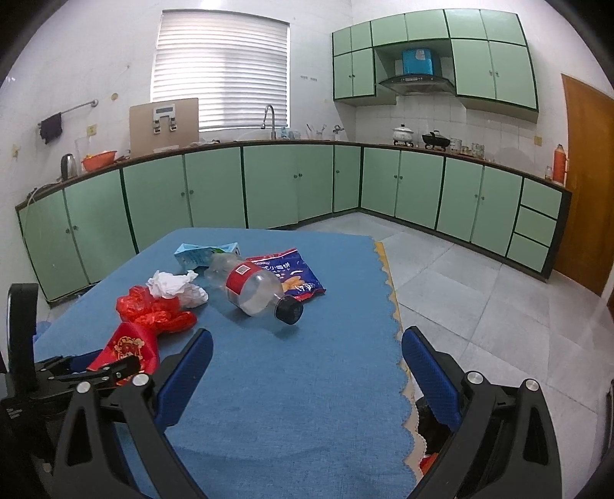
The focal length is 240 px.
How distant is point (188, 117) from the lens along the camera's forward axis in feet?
4.381

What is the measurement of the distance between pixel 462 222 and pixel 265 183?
1674 mm

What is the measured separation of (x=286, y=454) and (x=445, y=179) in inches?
84.07

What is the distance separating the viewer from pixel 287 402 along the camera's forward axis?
0.180m

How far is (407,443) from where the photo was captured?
13.7 cm

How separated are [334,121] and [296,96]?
2.020 feet

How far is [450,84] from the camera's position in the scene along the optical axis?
1.390 metres

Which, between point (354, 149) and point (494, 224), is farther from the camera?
point (354, 149)

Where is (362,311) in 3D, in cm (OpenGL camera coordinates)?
(6.9, -6.3, -28.9)

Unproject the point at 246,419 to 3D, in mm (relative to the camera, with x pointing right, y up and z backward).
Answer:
(-51, -132, -162)

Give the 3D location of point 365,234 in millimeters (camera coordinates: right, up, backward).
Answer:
(497, 235, -1966)

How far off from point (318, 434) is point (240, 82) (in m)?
2.482

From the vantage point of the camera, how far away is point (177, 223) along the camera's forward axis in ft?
4.655

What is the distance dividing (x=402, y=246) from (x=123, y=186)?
2034mm

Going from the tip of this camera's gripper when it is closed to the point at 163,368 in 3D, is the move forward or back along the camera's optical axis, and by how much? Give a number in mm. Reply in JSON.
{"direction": "back", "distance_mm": 57}

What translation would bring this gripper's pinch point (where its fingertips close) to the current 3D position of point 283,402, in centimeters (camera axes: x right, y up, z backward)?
(-2.3, -8.6, -5.0)

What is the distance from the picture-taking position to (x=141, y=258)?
43.9cm

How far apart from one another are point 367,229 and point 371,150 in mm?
872

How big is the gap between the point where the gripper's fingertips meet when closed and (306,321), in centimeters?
15.3

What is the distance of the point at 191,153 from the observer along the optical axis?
1.299 m

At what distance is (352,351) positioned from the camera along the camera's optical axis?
0.232m

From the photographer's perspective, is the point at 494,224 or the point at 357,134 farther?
the point at 357,134

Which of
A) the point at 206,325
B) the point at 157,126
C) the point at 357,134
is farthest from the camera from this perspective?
the point at 357,134

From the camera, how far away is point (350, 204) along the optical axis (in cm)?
245.4

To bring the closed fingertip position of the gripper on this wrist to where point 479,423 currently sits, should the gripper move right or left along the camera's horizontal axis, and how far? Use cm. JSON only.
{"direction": "right", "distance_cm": 4.9}

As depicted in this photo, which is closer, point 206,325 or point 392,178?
point 206,325

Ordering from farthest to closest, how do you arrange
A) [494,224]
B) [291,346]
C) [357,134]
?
[357,134] → [494,224] → [291,346]
